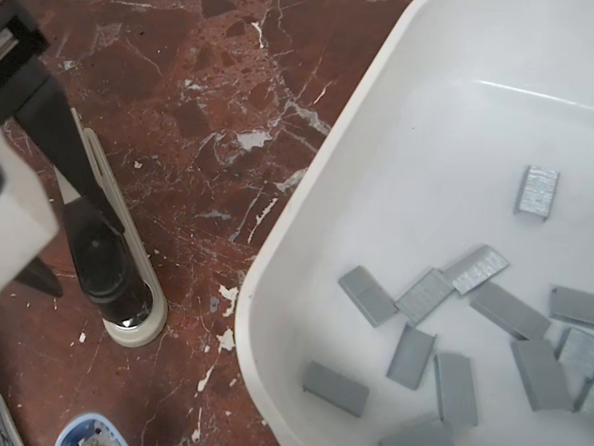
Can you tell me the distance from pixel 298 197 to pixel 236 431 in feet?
0.36

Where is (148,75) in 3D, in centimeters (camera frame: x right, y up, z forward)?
(-11.2, 10.6, 32.8)

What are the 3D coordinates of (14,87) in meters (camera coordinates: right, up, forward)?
(-0.098, 0.045, 0.138)

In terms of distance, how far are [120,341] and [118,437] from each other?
65 mm

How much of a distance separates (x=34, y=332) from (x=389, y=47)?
24.0 cm

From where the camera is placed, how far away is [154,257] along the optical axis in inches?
10.26

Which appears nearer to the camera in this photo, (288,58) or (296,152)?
(296,152)

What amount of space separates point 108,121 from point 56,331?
0.15 m

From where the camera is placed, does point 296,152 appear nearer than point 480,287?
No

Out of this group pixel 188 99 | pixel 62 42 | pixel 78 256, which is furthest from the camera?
pixel 62 42

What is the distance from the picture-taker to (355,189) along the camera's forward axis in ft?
0.89

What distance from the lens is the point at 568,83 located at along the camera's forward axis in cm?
29.5

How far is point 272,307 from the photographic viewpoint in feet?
0.68

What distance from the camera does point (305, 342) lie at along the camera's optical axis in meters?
0.24

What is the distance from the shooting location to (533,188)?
27.7 cm

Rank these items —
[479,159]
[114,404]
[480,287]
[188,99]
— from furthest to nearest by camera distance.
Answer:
[188,99] → [479,159] → [480,287] → [114,404]

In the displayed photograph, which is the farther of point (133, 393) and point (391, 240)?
point (391, 240)

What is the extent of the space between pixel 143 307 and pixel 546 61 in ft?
0.80

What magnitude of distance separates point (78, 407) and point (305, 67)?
251mm

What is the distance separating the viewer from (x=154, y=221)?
27.2 cm

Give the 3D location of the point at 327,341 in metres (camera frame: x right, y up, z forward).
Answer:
(0.012, -0.055, 0.241)

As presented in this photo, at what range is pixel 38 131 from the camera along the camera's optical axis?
14.8 cm

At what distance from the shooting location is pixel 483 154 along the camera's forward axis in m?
0.29
